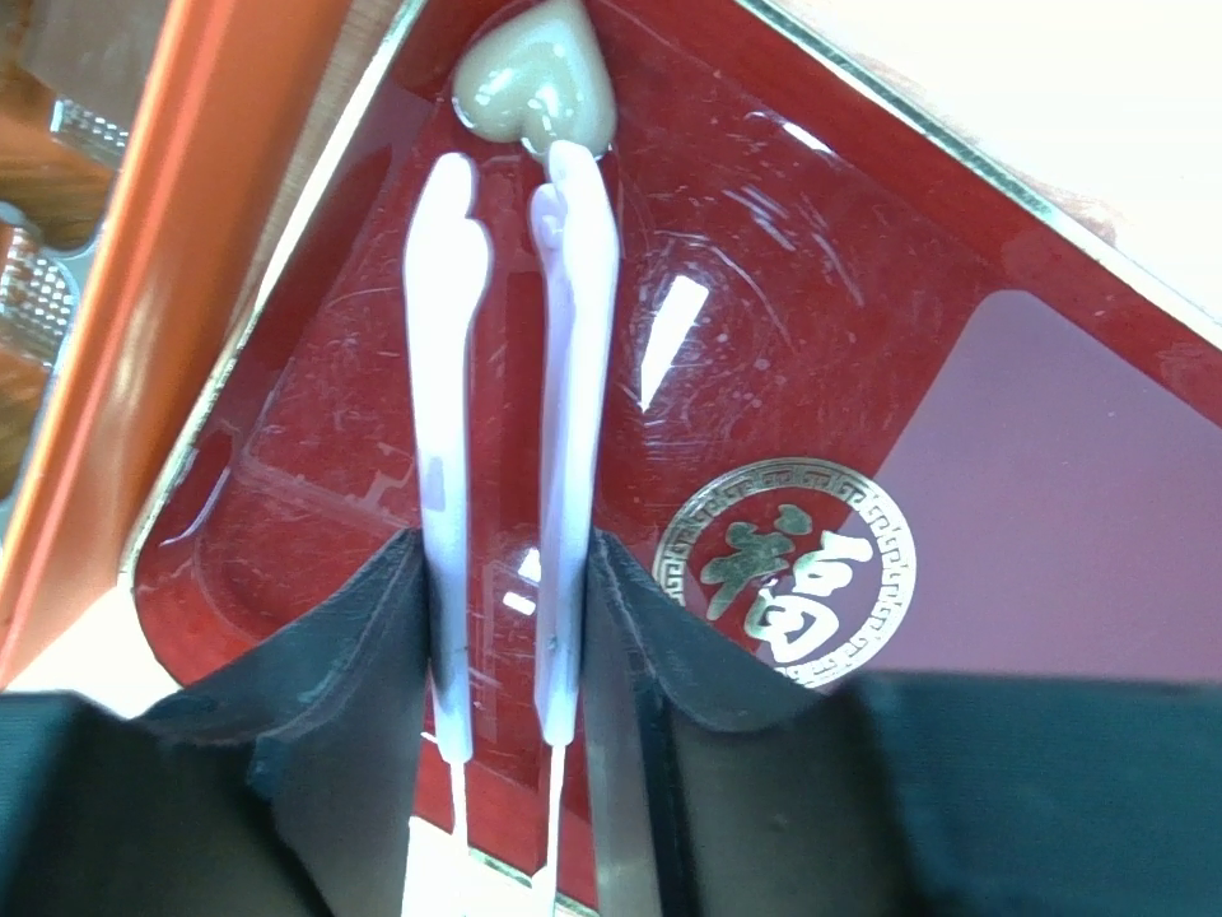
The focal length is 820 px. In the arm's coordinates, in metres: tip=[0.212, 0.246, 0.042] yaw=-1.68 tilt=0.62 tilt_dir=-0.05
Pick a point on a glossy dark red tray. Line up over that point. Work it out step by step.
Glossy dark red tray: at (950, 473)
Spot straight below the gripper: (504, 505)
Gap right in the image ≈ 0.092 m
Gap up in the image ≈ 0.007 m
Image right, in the arm's axes = (cos(yaw), sin(yaw)) = (cos(-1.68), sin(-1.68)) = (-0.109, -0.994)
Image up, in the arm's axes = (-sin(yaw), cos(yaw)) = (0.994, -0.109)
Move = gap right * image right + gap up * image up = 0.092 * (-0.109, -0.994) + 0.007 * (0.994, -0.109) = (-0.003, -0.092) m
Goal = tip + move = (0.212, 0.246) + (-0.003, -0.092) = (0.209, 0.154) m
Distance to move = sqrt((-0.003)^2 + (-0.092)^2) = 0.092 m
Lined up already (within 0.02 m)? 0.092 >= 0.02, so no
